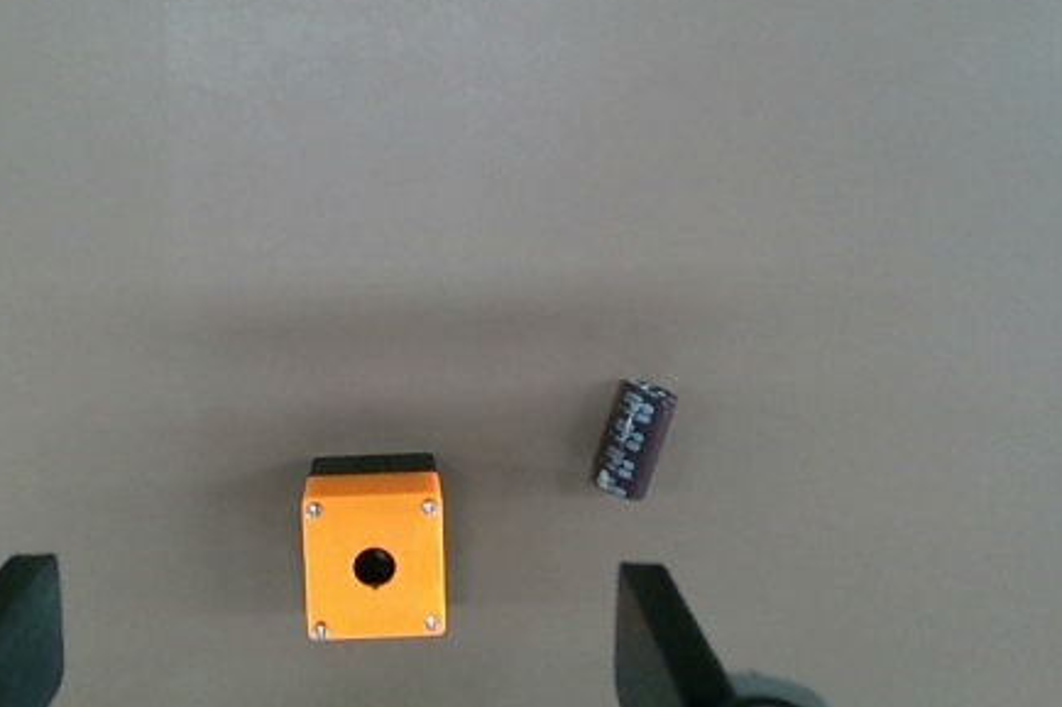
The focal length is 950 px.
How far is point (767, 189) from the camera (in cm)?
52.8
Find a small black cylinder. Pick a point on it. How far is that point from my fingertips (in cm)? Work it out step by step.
Where the fingertips would meet: pixel (347, 585), depth ≈ 16.4 cm
Small black cylinder: pixel (637, 441), depth ≈ 52.0 cm
Forward = object depth - fingertip depth = 52.0 - 16.4 = 35.6 cm
Right of the fingertips ≈ 13.6 cm
Down from the fingertips ≈ 5.0 cm
Distance = √(forward² + right² + down²) = √(35.6² + 13.6² + 5.0²) = 38.4 cm
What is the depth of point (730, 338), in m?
0.54
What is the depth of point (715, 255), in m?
0.53
